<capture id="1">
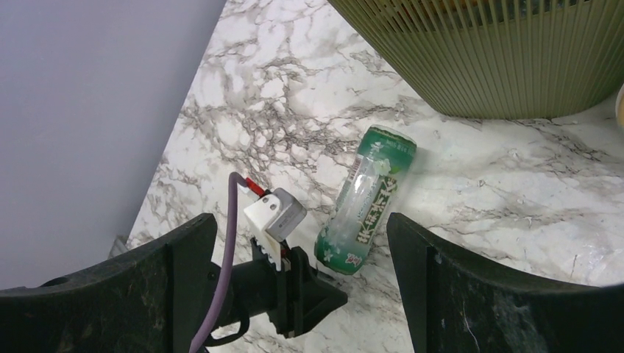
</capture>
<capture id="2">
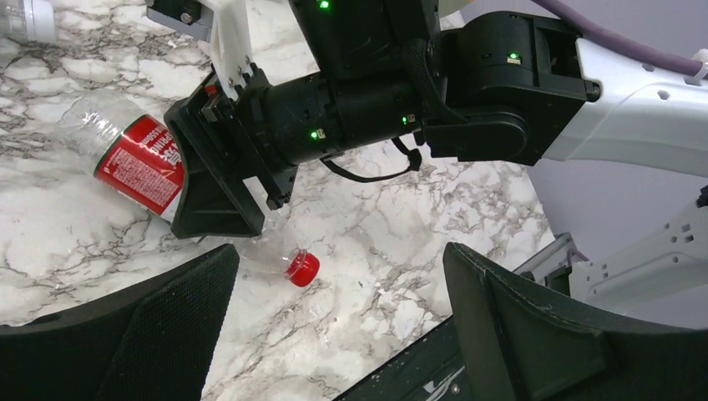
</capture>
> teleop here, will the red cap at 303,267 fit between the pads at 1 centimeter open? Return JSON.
{"estimate": false}
